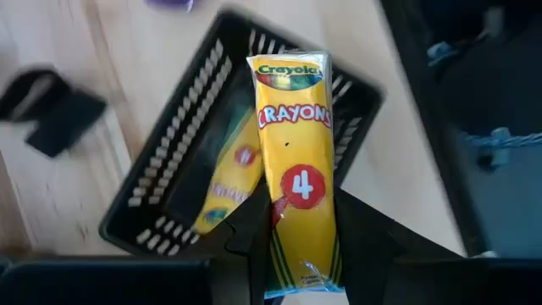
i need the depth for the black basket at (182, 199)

~20.6 cm

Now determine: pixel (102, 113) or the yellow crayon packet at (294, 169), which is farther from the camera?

Pixel (102, 113)

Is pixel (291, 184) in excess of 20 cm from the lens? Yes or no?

No

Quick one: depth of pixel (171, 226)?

~19.1 cm

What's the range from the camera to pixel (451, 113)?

~24.1 cm

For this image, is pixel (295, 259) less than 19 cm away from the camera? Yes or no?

Yes

